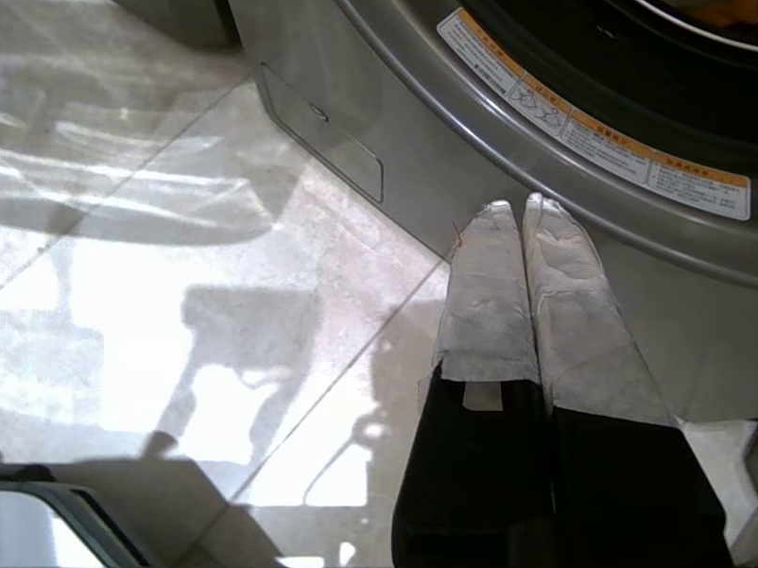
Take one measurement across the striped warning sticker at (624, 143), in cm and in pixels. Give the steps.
Real size ≈ 24.4 cm
Edges: (439, 33), (749, 217)
Size in pixels = √((749 - 439)² + (217 - 33)²) = 360 px
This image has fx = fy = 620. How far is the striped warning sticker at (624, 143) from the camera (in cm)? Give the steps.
Depth = focal length · real size / size in pixels = 620 · 24.4 / 360 = 42.0 cm
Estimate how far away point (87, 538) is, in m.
0.368
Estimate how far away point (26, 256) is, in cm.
65.9
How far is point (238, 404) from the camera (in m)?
0.638
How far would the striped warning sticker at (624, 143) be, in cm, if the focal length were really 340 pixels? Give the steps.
Depth = focal length · real size / size in pixels = 340 · 24.4 / 360 = 23.0 cm
